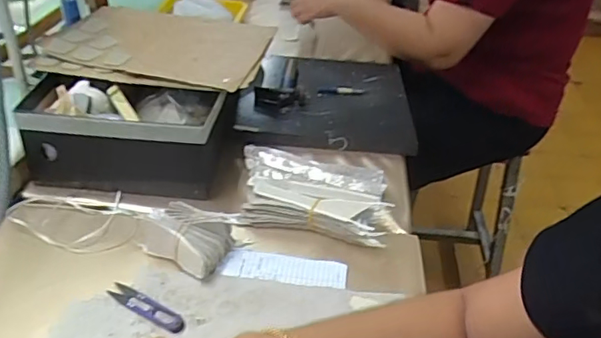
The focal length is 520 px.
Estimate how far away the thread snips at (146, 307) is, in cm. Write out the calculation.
Edge pixels: (108, 290), (180, 332)
Actual size ≈ 8.9 cm
Apparent size = √((180 - 108)² + (332 - 290)²) = 83 px
Distance from the camera = focal length × actual size / apparent size = 520 × 8.9 / 83 = 55.8 cm
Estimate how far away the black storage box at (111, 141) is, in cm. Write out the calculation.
Edge pixels: (13, 111), (227, 135)
Actual size ≈ 30.0 cm
Apparent size = √((227 - 13)² + (135 - 111)²) = 215 px
Distance from the camera = focal length × actual size / apparent size = 520 × 30.0 / 215 = 72.6 cm
